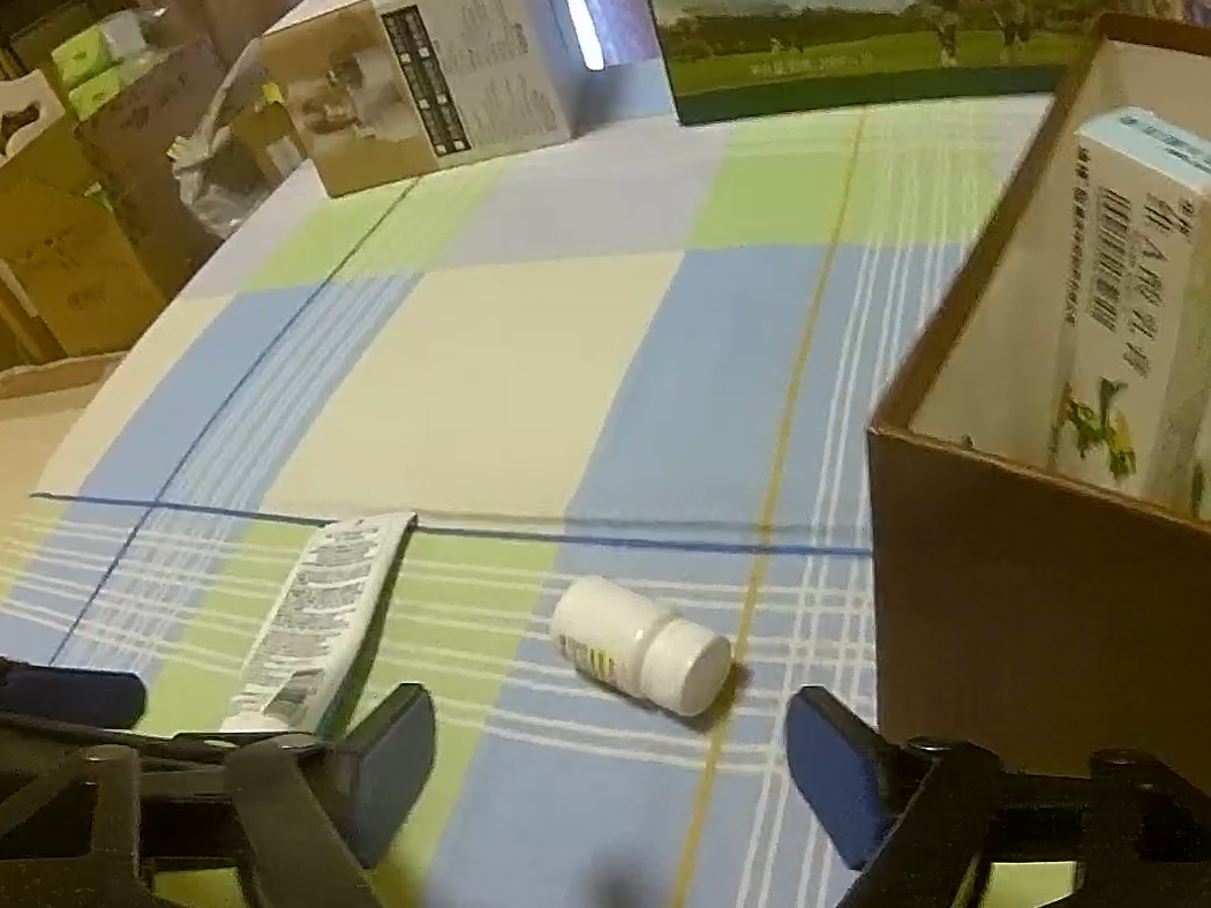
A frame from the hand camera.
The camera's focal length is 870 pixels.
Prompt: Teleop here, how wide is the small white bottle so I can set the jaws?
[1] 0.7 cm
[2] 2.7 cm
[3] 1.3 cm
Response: 2

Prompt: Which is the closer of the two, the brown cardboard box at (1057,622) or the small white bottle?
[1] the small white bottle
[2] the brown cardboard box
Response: 2

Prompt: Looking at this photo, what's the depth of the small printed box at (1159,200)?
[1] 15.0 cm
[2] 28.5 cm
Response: 1

